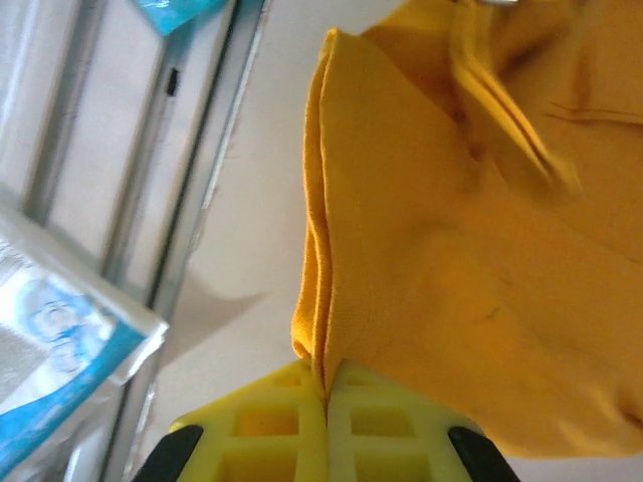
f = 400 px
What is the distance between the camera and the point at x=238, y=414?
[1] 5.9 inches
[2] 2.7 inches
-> 2
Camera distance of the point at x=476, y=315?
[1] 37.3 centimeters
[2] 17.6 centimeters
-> 2
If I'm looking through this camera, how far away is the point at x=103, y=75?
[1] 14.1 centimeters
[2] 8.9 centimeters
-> 1
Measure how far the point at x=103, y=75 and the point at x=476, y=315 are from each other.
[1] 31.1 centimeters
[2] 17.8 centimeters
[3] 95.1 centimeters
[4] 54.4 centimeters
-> 2
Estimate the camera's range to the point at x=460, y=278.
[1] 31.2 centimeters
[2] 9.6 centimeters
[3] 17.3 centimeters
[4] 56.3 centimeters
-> 3
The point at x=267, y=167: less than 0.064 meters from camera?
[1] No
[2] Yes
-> 1
